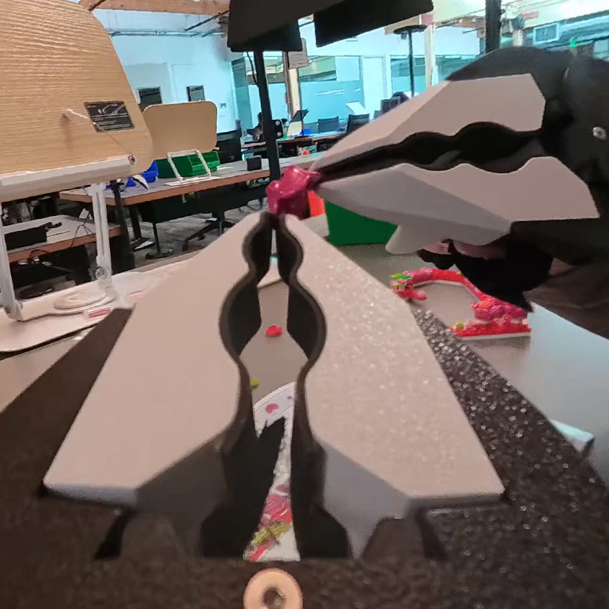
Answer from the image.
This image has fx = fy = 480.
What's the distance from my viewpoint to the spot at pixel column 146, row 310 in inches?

Around 4 inches.

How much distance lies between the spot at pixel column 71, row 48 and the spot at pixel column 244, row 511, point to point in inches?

24 inches or so.

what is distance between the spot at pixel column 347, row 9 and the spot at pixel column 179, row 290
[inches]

It comes to 34 inches.

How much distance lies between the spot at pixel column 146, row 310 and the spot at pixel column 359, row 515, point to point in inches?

That's roughly 2 inches.

